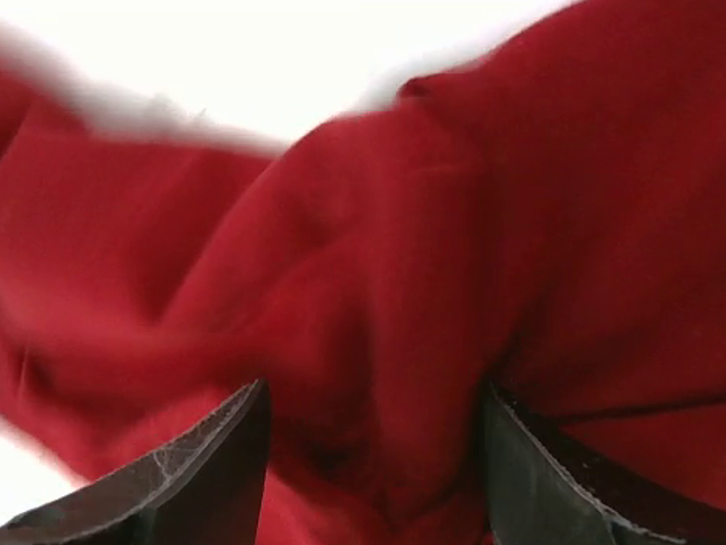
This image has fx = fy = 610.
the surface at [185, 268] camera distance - 0.18 m.
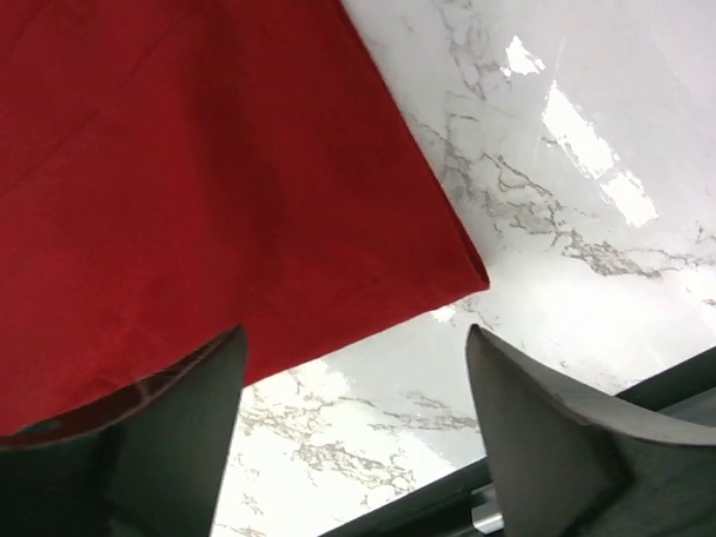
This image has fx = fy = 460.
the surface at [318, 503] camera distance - 0.26 m.
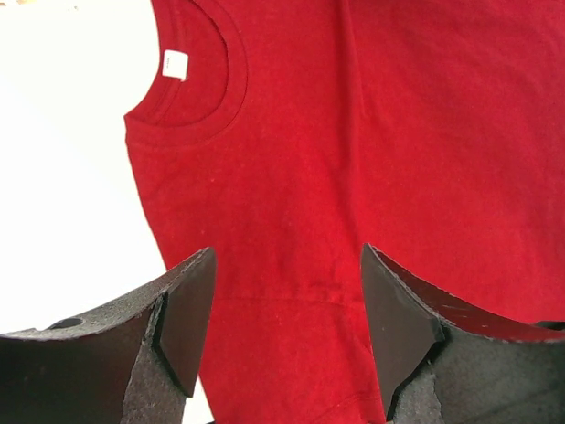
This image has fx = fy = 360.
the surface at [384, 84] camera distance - 0.41 m.
